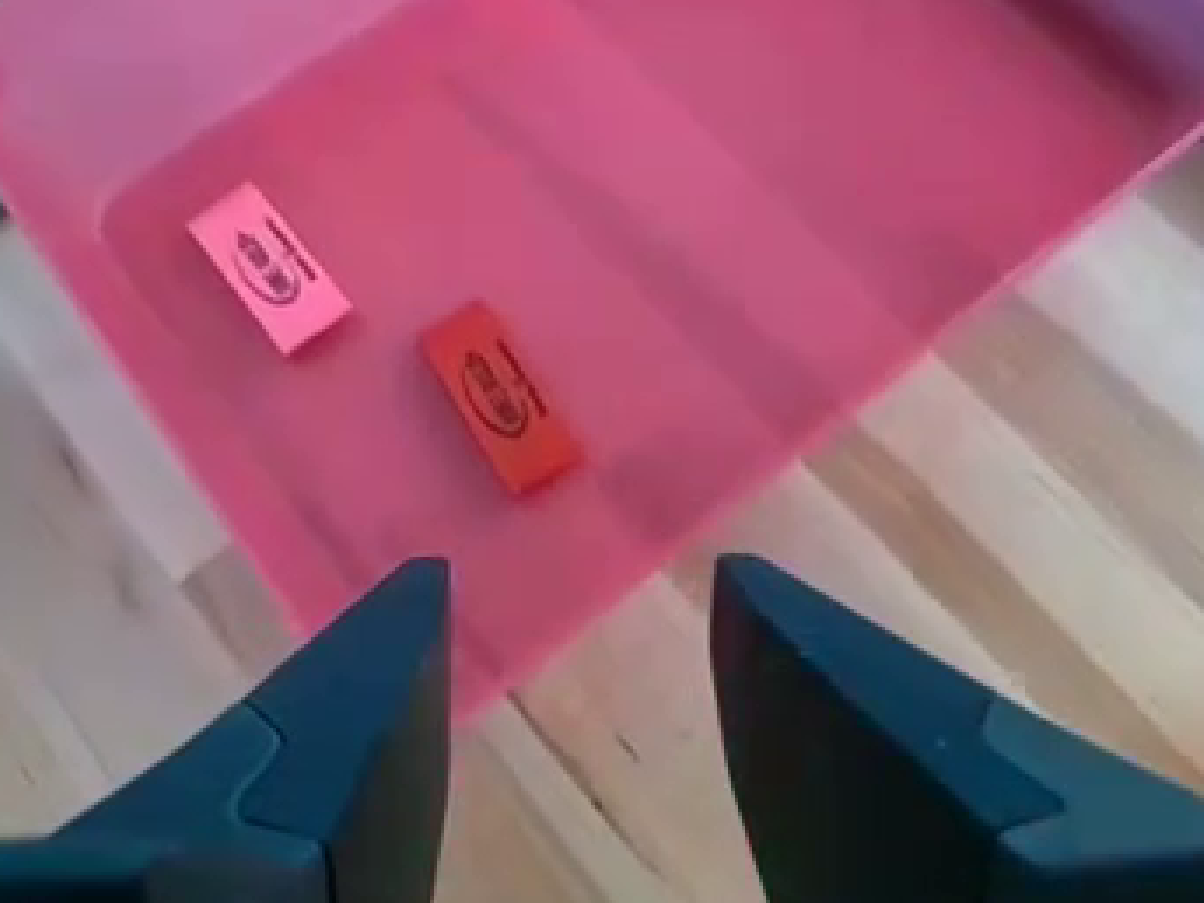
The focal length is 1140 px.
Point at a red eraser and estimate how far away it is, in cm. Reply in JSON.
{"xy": [498, 400], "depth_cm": 27.7}
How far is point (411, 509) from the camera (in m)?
0.276
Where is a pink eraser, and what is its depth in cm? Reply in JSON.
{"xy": [264, 271], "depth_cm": 29.1}
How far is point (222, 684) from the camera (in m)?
0.265
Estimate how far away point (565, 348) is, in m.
0.288
